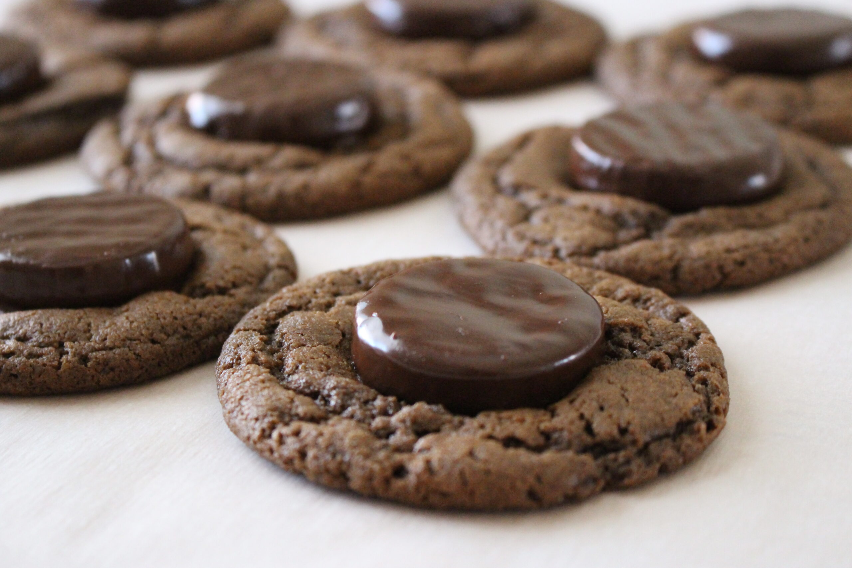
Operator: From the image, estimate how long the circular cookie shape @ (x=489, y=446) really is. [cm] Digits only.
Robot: 7.4
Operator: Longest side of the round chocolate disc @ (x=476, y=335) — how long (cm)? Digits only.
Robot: 3.7
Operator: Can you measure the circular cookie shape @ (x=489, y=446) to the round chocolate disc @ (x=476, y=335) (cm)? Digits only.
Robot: 1.8
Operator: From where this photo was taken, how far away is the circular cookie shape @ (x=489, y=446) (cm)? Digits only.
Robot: 19.4
